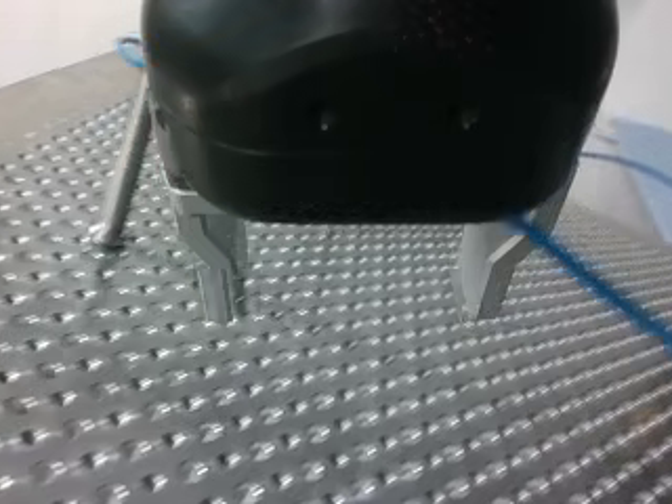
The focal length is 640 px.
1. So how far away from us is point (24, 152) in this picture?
35.5cm
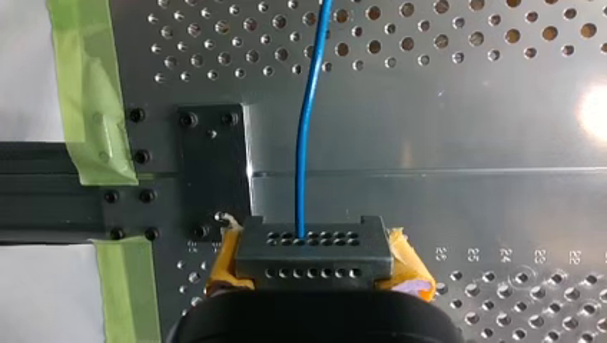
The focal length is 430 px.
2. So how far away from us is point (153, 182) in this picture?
32.3cm
